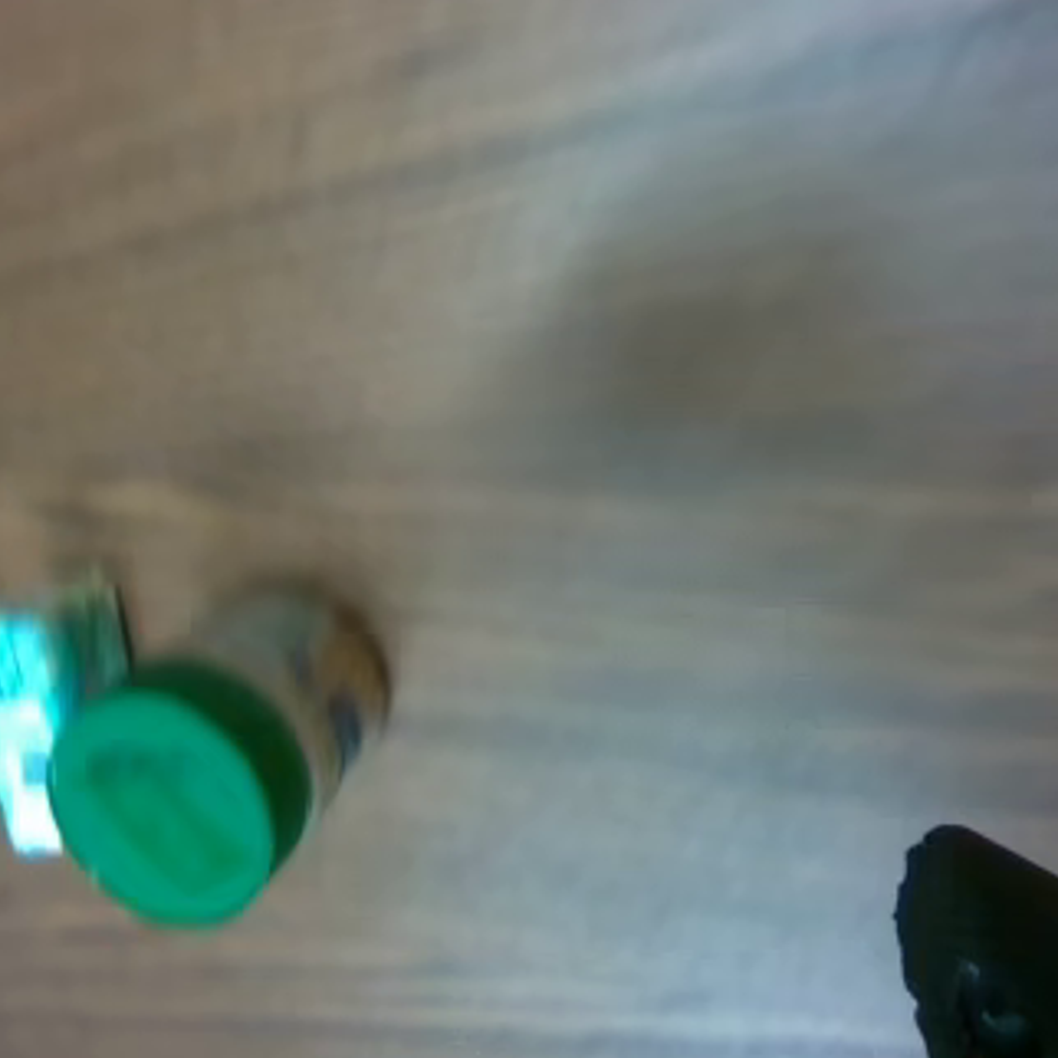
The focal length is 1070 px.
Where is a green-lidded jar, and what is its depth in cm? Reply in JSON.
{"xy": [208, 754], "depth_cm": 26.0}
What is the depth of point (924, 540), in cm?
27.0
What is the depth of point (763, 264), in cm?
26.7
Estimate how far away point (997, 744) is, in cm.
27.6
